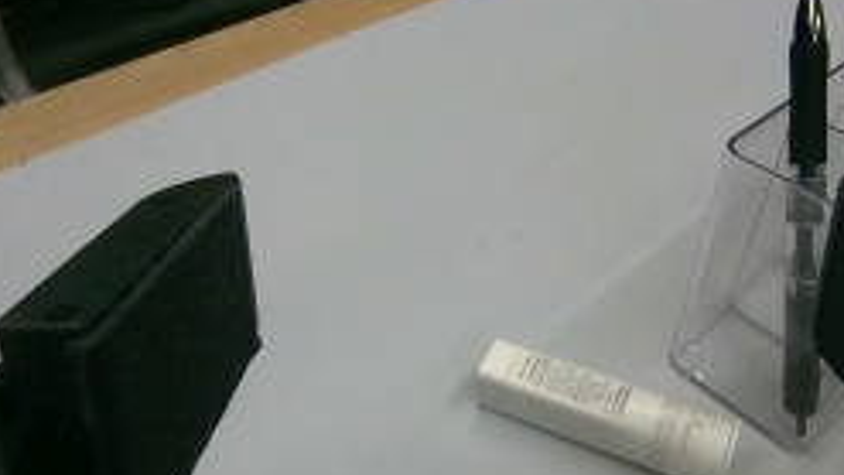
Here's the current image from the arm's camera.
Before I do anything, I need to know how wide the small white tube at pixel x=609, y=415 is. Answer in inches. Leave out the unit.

0.9

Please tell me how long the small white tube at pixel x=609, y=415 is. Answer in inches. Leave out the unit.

3.4

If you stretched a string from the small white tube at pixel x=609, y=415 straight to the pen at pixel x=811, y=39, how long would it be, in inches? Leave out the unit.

5.3

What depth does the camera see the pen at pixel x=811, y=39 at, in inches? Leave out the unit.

8.8

